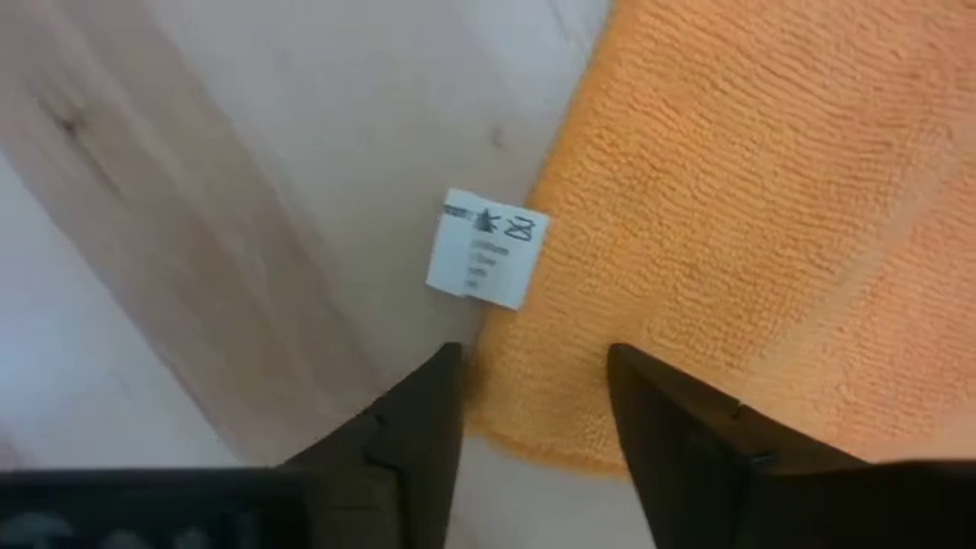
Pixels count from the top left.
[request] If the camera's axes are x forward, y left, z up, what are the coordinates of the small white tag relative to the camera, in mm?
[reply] 96, 0, 9
